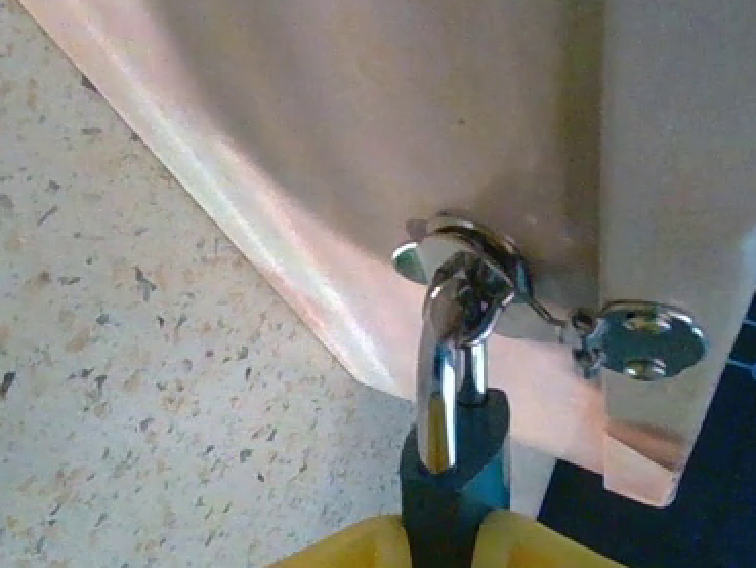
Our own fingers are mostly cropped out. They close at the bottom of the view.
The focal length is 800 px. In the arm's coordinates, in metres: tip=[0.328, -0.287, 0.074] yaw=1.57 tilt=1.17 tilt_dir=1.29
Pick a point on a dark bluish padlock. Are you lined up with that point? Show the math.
Dark bluish padlock: pixel (451, 495)
Spot straight below the gripper: (43, 391)
Offset right in the image ≈ 0.000 m
Offset up in the image ≈ 0.014 m (measured parallel to the ground, though from here the point appears below the landing spot)
Image right, in the arm's axes = (cos(yaw), sin(yaw)) = (cos(1.57), sin(1.57)) = (0.001, 1.000)
Image up, in the arm's axes = (-sin(yaw), cos(yaw)) = (-1.000, 0.001)
Move = offset right × image right + offset up × image up = 0.000 × (0.001, 1.000) + 0.014 × (-1.000, 0.001) = (-0.014, 0.000) m
Target = tip + move = (0.328, -0.287) + (-0.014, 0.000) = (0.314, -0.287) m
Length of the move = √((-0.014)² + 0.000²) = 0.014 m
Lined up (within 0.02 m)? 0.014 < 0.02, so yes
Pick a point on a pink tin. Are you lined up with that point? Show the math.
Pink tin: pixel (390, 23)
Spot straight below the gripper: (43, 391)
Offset right in the image ≈ 0.016 m
Offset up in the image ≈ 0.057 m
Image right, in the arm's axes = (cos(yaw), sin(yaw)) = (cos(1.57), sin(1.57)) = (0.001, 1.000)
Image up, in the arm's axes = (-sin(yaw), cos(yaw)) = (-1.000, 0.001)
Move = offset right × image right + offset up × image up = 0.016 × (0.001, 1.000) + 0.057 × (-1.000, 0.001) = (-0.057, 0.016) m
Target = tip + move = (0.328, -0.287) + (-0.057, 0.016) = (0.271, -0.271) m
Length of the move = √((-0.057)² + 0.016²) = 0.059 m
Lined up (within 0.02 m)? 0.059 ≥ 0.02, so no
